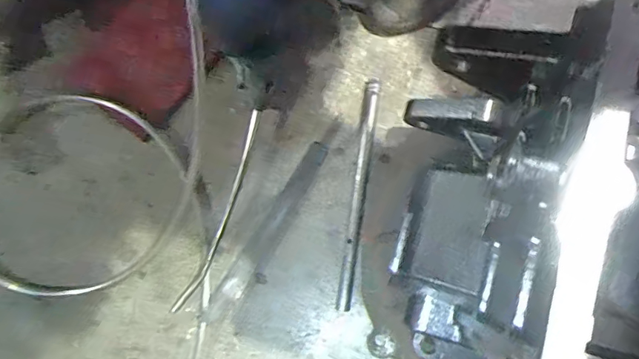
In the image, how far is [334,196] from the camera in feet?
1.95

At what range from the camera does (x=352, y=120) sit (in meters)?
0.62

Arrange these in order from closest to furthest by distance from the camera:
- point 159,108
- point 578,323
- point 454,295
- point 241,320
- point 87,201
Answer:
1. point 578,323
2. point 454,295
3. point 241,320
4. point 87,201
5. point 159,108

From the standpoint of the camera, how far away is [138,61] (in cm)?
67.8

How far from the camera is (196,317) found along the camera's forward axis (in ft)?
1.89

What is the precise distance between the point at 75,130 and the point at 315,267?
0.38 metres

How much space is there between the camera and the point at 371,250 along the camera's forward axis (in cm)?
57.1

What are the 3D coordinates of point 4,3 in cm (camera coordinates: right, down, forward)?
(-43.5, -24.3, 66.1)

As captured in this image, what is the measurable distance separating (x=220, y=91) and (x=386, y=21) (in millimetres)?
232

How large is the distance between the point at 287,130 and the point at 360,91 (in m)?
0.11

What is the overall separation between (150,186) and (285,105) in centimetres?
21.7

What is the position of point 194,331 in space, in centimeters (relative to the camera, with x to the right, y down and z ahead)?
(-15.0, 18.2, 57.4)

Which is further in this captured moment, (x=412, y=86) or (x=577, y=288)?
(x=412, y=86)

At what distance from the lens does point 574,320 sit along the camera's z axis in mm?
170

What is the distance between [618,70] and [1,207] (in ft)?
2.27

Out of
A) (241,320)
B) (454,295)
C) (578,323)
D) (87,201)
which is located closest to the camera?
(578,323)

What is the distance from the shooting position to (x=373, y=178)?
23.56 inches

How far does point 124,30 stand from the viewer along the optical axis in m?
0.67

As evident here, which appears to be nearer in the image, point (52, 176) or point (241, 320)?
point (241, 320)

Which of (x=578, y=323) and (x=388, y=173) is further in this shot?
(x=388, y=173)

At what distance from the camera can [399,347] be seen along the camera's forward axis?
542 mm

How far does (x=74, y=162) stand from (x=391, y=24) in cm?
46.6

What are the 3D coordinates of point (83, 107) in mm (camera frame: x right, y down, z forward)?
(-321, -97, 652)
